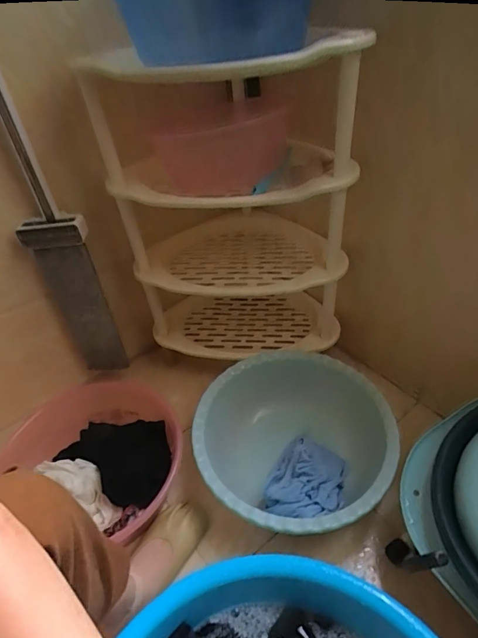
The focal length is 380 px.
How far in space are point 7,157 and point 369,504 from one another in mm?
834

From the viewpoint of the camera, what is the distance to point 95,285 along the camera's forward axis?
2.618ft

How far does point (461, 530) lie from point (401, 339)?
17.29 inches

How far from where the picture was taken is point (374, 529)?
2.307 feet

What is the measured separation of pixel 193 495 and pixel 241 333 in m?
0.406

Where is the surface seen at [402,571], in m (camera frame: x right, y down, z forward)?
(0.271, 0.418, 0.638)

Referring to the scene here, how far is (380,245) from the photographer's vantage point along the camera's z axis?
0.826 m

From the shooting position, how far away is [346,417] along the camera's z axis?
81.7 centimetres

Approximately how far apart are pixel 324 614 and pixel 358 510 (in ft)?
0.484

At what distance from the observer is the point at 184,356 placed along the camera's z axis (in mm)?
1057

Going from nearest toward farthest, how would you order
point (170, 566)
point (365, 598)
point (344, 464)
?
point (365, 598)
point (170, 566)
point (344, 464)

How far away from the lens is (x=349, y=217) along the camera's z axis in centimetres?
80.9

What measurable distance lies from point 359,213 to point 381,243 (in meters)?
0.083

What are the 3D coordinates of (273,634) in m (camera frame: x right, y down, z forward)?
(0.047, 0.427, 0.522)

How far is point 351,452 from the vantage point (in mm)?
795

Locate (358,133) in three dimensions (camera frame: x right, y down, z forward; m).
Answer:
(0.197, -0.306, 0.637)

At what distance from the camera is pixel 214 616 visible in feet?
1.762

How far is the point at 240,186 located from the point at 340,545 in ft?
2.563

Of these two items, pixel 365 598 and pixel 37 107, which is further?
pixel 37 107

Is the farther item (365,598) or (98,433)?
(98,433)

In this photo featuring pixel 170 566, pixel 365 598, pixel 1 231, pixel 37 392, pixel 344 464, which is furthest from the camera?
pixel 37 392

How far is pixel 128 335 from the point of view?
1041 mm
